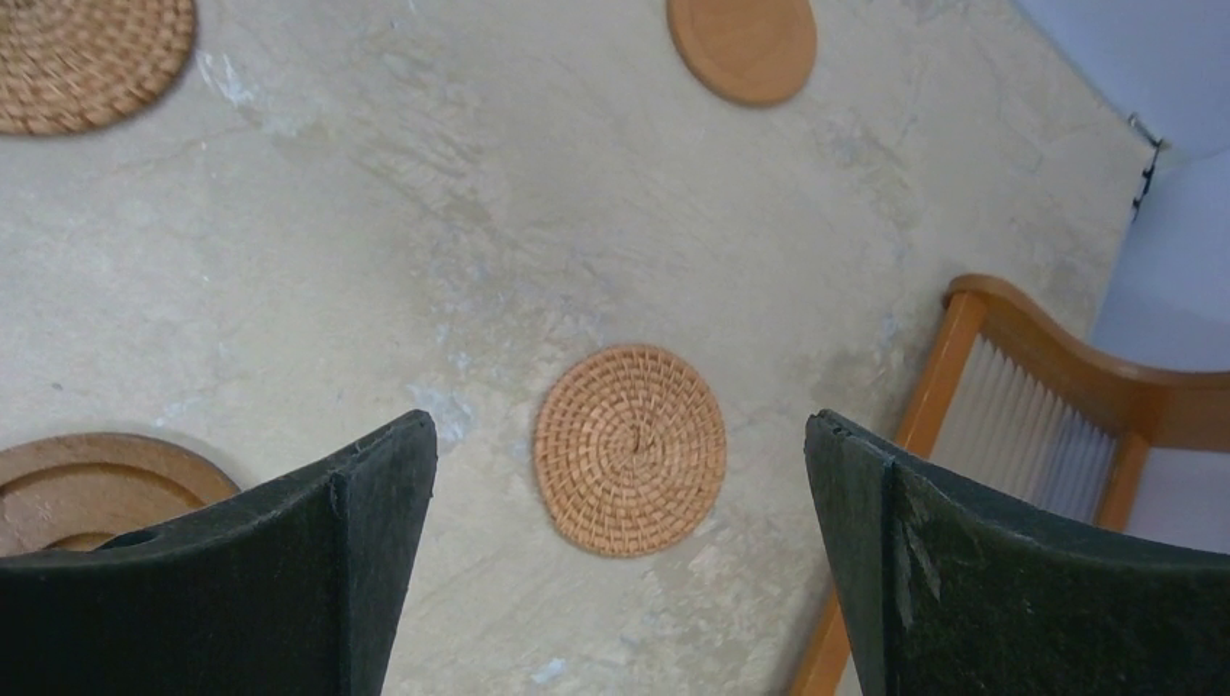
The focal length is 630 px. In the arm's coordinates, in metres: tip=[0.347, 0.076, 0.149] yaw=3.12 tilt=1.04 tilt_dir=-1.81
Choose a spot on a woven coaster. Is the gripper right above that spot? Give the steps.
Woven coaster: at (630, 434)
Where the gripper would land: (513, 424)
Error right in the image ≈ 0.054 m
Error up in the image ≈ -0.005 m
Image right, in the arm's axes = (cos(yaw), sin(yaw)) = (cos(3.12), sin(3.12)) = (-1.000, 0.022)
Image up, in the arm's axes = (-sin(yaw), cos(yaw)) = (-0.022, -1.000)
Move = error right · image right + error up · image up = 0.054 · (-1.000, 0.022) + (-0.005) · (-0.022, -1.000) = (-0.054, 0.006) m
Goal = tip + move = (0.347, 0.076) + (-0.054, 0.006) = (0.293, 0.082) m
Distance to move = √((-0.054)² + 0.006²) = 0.054 m
Lined up (within 0.02 m)? 0.054 ≥ 0.02, so no
